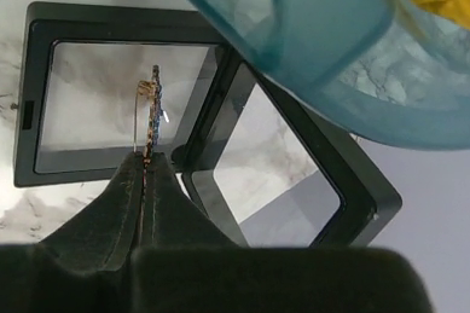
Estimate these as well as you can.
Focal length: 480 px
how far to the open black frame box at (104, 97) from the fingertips The fingertips are 29 millimeters from the open black frame box at (104, 97).
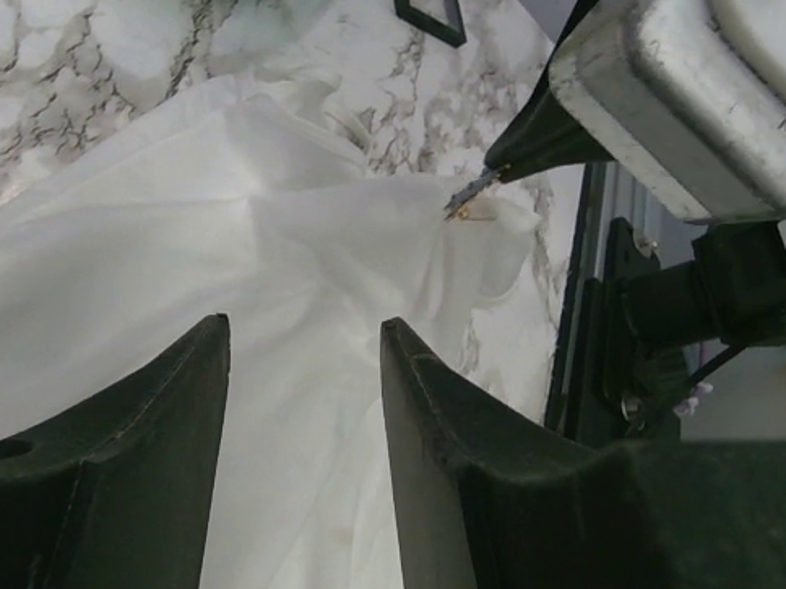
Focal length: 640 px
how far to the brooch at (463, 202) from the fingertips The fingertips are 126 millimeters from the brooch at (463, 202).
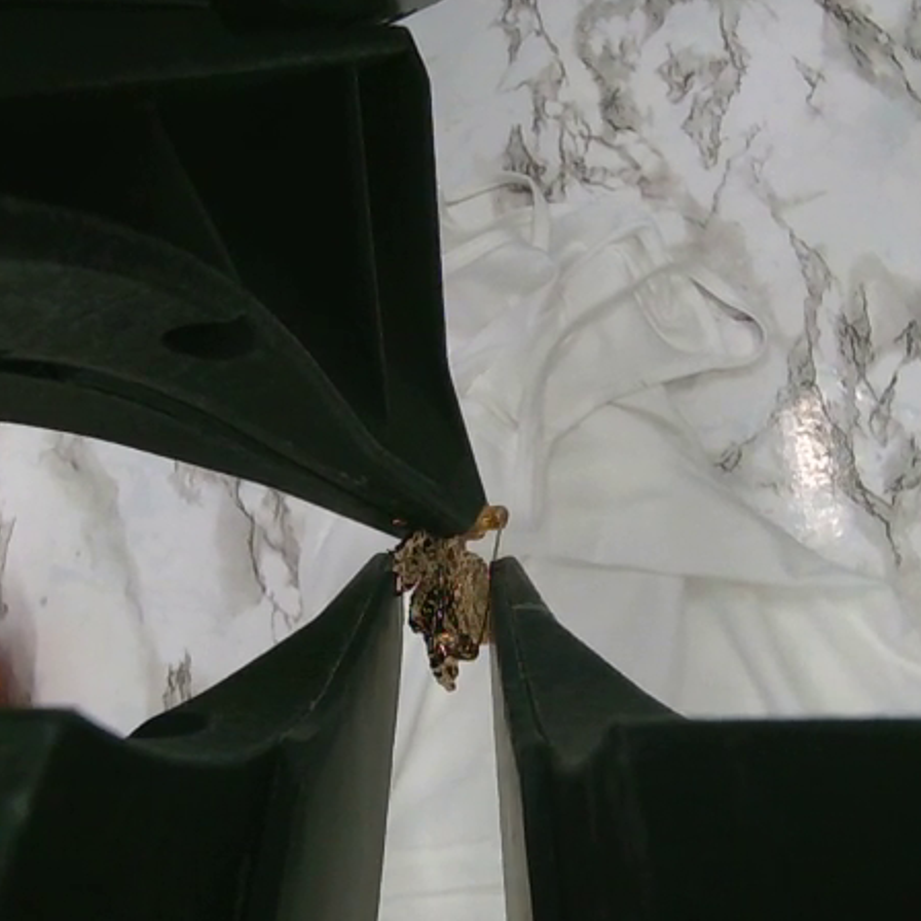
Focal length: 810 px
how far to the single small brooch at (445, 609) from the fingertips The fingertips are 11 millimeters from the single small brooch at (445, 609).
